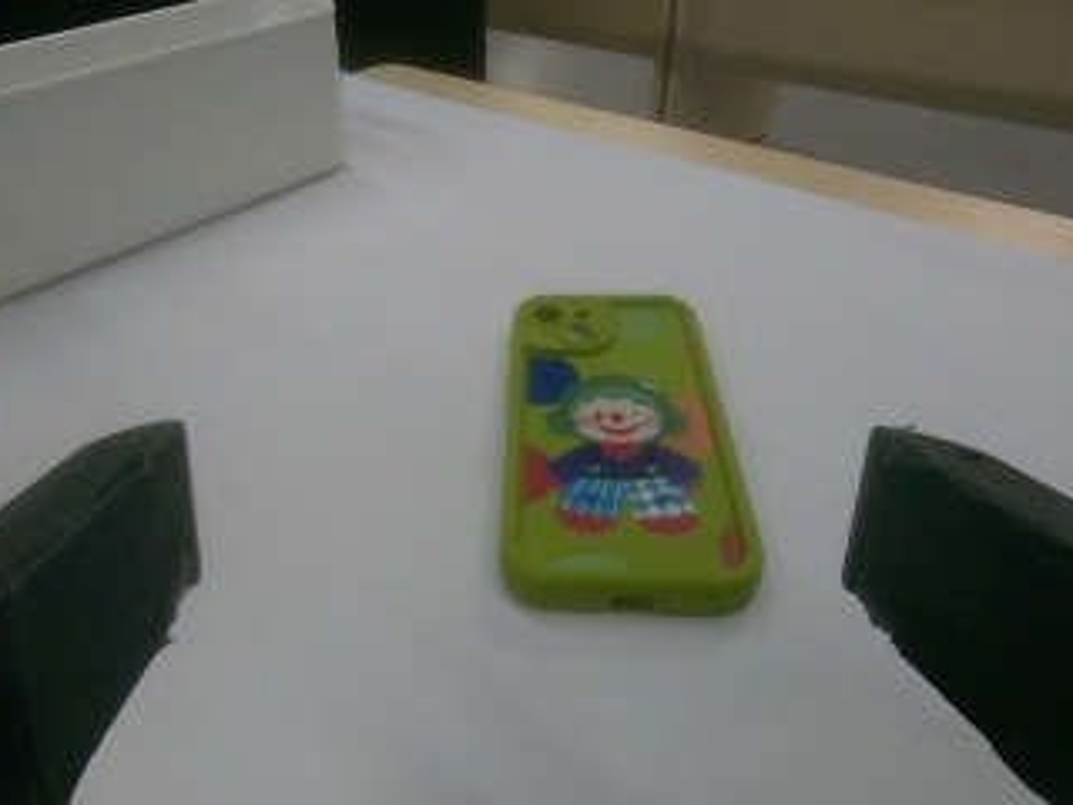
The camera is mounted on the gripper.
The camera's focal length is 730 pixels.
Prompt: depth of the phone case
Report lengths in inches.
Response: 8.8 in

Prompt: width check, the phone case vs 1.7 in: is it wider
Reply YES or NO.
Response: YES

